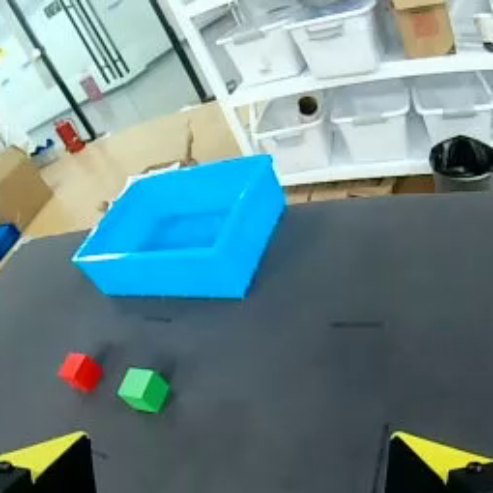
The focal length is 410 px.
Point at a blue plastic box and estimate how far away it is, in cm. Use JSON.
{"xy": [188, 231], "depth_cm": 54.4}
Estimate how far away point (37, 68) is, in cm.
335.3
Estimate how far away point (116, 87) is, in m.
3.46
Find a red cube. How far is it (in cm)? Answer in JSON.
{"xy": [80, 372], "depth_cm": 40.0}
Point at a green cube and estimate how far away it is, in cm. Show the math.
Location: (145, 391)
Edge pixels: (122, 379), (166, 401)
Apparent span = sqrt((166 - 122)**2 + (401 - 379)**2) = 49 px
Real span ~ 4.5 cm
Distance = focal length * real span / apparent span = 410 * 4.5 / 49 = 37.7 cm
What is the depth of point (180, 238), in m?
0.54
